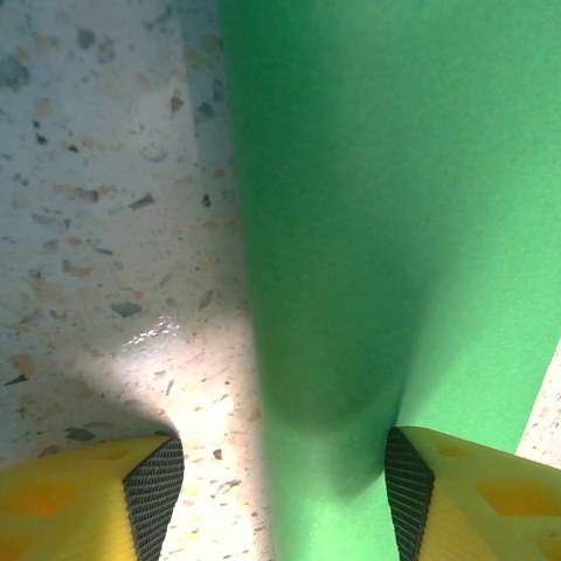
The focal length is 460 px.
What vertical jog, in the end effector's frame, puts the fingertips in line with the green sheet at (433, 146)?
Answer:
Up: 0.059m
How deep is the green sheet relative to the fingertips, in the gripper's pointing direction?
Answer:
Around 0.008m
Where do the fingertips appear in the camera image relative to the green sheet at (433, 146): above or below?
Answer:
Below
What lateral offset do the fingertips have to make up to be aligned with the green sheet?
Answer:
Right: 0.025m
